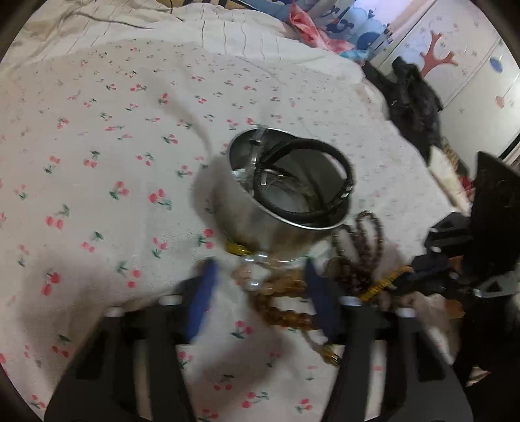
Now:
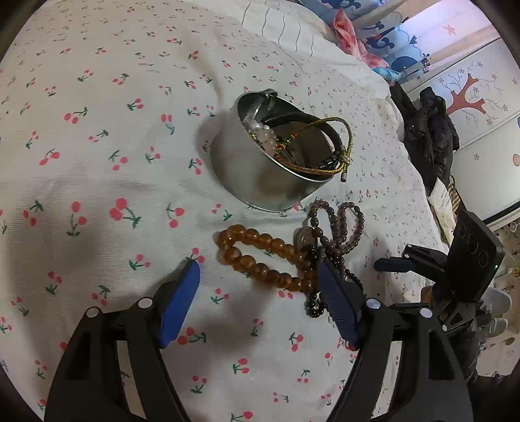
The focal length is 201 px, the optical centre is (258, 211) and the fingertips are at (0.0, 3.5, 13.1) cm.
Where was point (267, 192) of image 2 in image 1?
[287, 244]
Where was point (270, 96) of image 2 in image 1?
[263, 137]
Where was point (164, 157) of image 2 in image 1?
[171, 245]
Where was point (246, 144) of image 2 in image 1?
[251, 207]
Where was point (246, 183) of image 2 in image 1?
[262, 240]
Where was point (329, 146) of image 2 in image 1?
[338, 173]
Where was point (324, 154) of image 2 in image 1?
[336, 184]
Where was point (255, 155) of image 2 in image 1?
[264, 218]
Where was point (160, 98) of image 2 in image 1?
[144, 173]
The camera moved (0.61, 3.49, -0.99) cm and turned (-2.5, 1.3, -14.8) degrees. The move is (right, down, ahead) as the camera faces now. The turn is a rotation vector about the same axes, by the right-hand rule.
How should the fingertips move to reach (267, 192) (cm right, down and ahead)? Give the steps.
Same point in image 1: (287, 244)
Lens distortion: small
Corrected for the turn = (287, 244) rotated by (2.5, -1.3, 14.8) degrees = (274, 241)
Parallax in y = 241 − 192 = 49 px
Pixels from centre = 241 − 211 = 30 px
Depth = (focal length × move down − pixels from centre × move ahead) ÷ parallax = (201 × 3.49 − 30 × (-0.99)) ÷ 49 = (701.49 − (-29.7)) ÷ 49 = 731.19 ÷ 49 = 14.9 cm
Right of the camera = (x − centre x) × depth ÷ focal length = (267 − 258) × 14.9 ÷ 201 = 0.7 cm
Down from the camera = (y − centre y) × depth ÷ focal length = (192 − 211) × 14.9 ÷ 201 = -1.4 cm
Offset = (right, down, depth) − fingertips = (0.7, -1.4, 14.9) − (0.0, 3.5, 13.1) = (0.7, -4.9, 1.8) cm
Between the fingers? no
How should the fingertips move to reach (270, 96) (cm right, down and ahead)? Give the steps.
Same point in image 1: (263, 137)
Lens distortion: too large to triangulate
Estimated depth ≈ 15.6 cm
Right of the camera ≈ 1.1 cm
Down from the camera ≈ -10.2 cm
Offset = (right, down, depth) − fingertips = (1.1, -10.2, 15.6) − (0.0, 3.5, 13.1) = (1.1, -13.7, 2.5) cm
Between the fingers? no
